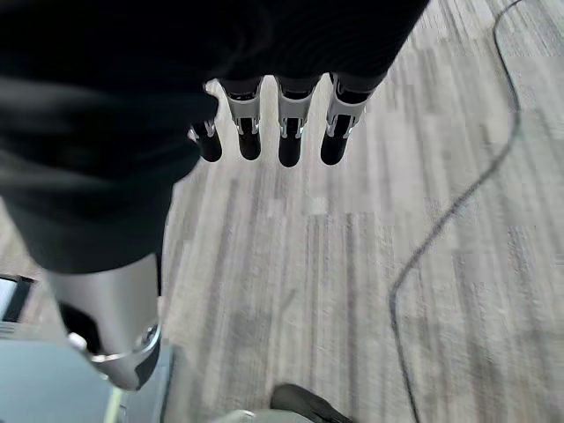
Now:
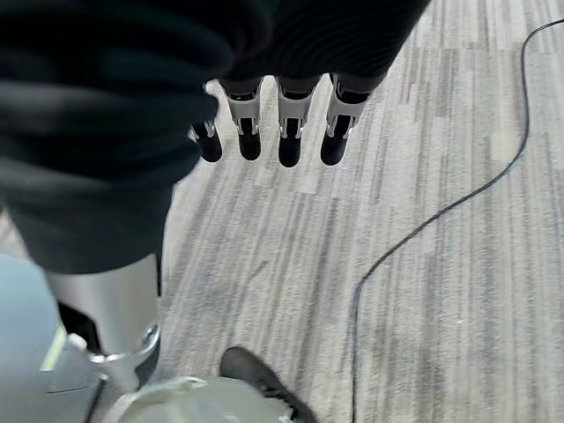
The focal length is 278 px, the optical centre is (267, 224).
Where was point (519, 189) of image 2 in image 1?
[526, 167]
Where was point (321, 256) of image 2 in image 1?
[348, 273]
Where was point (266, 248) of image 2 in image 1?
[292, 276]
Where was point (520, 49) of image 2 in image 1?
[491, 34]
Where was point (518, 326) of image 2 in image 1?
[561, 304]
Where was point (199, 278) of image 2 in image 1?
[234, 319]
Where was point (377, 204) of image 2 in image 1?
[391, 210]
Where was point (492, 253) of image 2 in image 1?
[515, 235]
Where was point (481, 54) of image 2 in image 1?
[455, 47]
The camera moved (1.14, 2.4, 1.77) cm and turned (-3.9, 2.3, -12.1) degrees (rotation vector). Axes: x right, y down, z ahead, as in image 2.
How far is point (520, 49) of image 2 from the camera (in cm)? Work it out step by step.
In image 1: (491, 34)
Lens distortion: small
Corrected for the turn = (491, 34) rotated by (3.9, -2.3, 12.1) degrees = (519, 64)
Disparity in y = 64 - 49 = 15 px
Pixels from centre = 64 - 224 = -160 px
Depth = (focal length × move down - pixels from centre × move ahead) / disparity = (278 × 2.4 - (-160) × 1.77) / 15 = (667.2 - (-283.2)) / 15 = 950.4 / 15 = 63.4 cm
